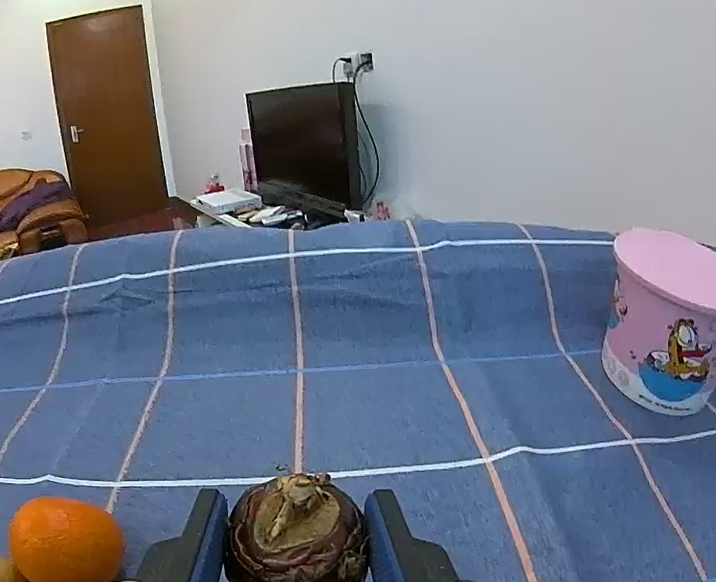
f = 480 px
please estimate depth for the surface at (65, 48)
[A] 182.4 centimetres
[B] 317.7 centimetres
[B]
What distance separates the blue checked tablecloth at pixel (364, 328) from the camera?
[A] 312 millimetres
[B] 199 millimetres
[A]
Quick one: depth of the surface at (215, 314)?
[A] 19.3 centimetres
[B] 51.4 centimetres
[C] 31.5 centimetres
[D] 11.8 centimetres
[C]
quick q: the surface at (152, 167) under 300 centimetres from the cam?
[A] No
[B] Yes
[A]
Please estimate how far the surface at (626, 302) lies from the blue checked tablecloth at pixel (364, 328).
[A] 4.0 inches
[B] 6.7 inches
[B]
